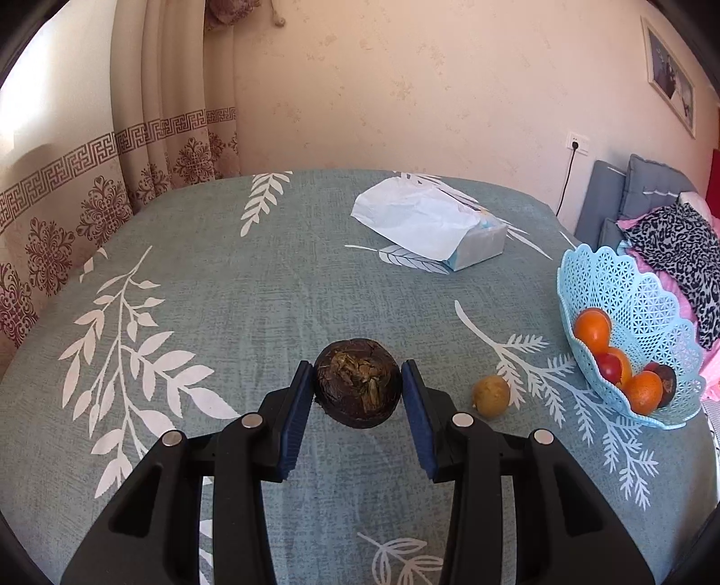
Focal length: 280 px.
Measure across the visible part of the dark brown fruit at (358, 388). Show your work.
True size: about 4.0 cm
Edge pixels: (358, 338), (358, 429)
Size in pixels = 429 - 338 = 91 px
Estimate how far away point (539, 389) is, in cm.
16.8
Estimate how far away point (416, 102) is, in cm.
83.0
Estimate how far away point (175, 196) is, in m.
0.384
